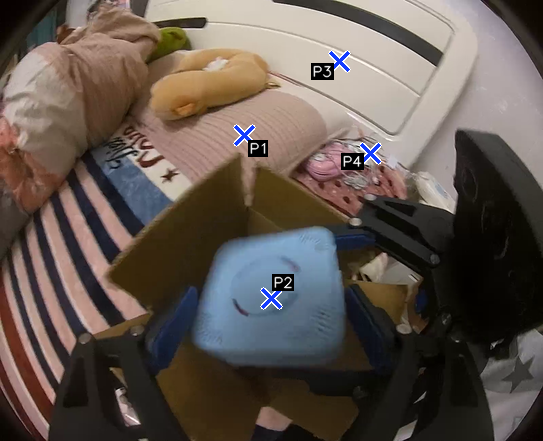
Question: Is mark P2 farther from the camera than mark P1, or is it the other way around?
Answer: Of mark P2 and mark P1, the camera is farther from mark P1.

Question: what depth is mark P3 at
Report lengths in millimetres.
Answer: In this image, the depth of mark P3 is roughly 417 mm.

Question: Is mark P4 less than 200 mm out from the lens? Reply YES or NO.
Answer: NO.

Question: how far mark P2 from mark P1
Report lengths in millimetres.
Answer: Mark P1 lies at a distance from mark P2 of about 311 mm.

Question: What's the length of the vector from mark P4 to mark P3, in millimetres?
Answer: The estimated distance from mark P3 to mark P4 is 285 mm.

